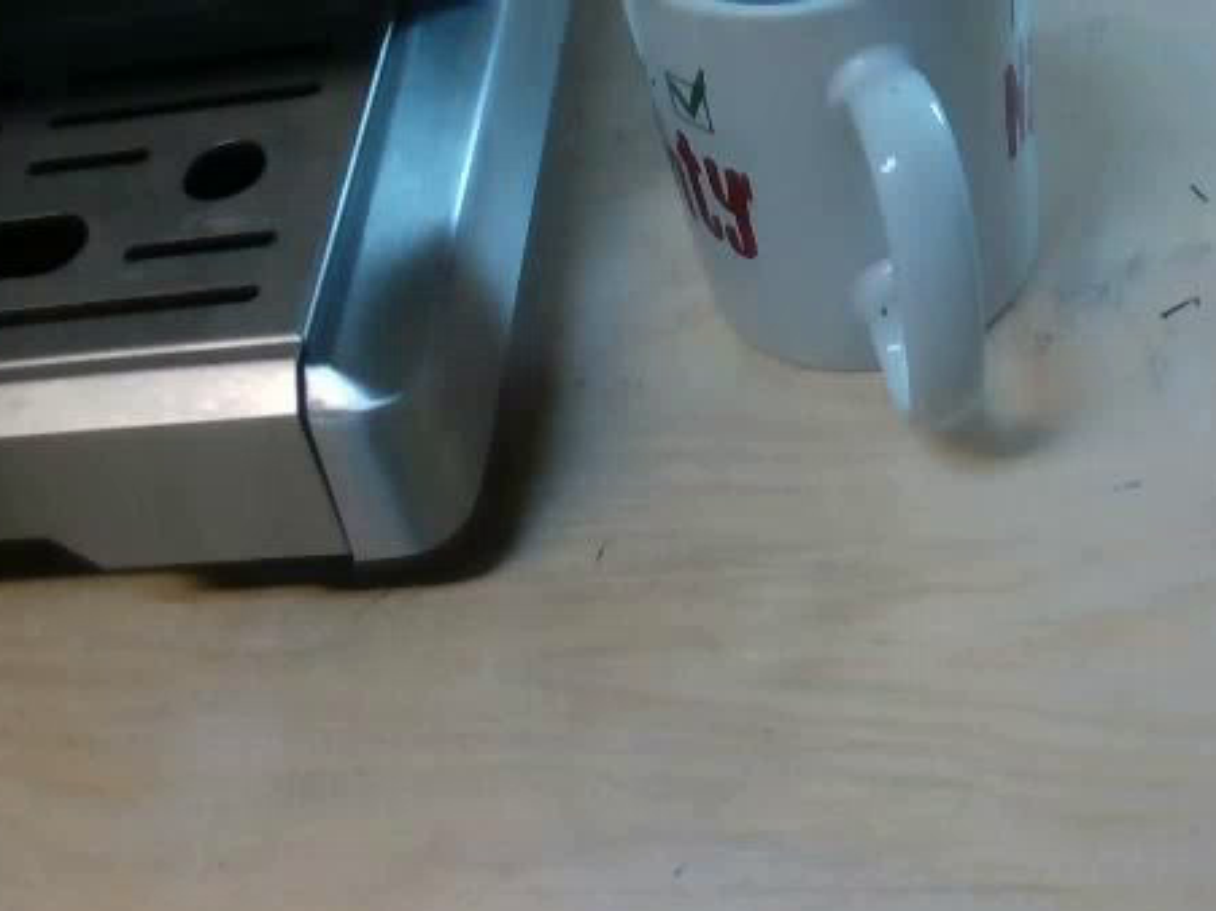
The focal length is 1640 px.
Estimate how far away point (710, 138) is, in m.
0.332
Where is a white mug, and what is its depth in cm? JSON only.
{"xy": [815, 176], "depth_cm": 33.2}
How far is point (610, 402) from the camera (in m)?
0.388
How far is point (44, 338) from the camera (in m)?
0.341
